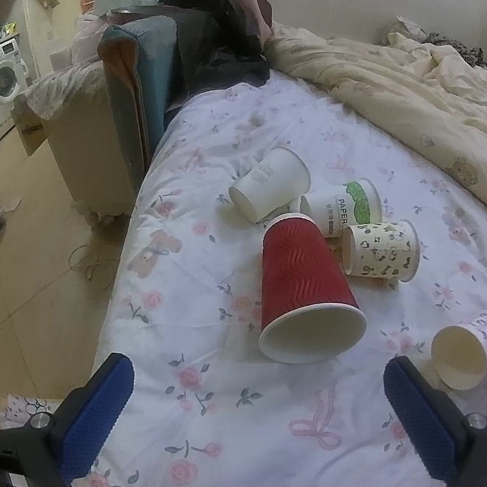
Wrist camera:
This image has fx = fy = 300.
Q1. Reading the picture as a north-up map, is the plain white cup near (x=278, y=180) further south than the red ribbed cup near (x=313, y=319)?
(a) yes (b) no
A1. b

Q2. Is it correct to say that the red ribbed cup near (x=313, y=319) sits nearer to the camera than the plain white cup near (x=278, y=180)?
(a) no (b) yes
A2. b

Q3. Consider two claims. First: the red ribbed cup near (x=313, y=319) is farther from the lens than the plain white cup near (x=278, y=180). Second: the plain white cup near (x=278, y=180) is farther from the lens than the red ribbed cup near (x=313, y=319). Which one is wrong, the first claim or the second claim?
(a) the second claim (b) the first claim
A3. b

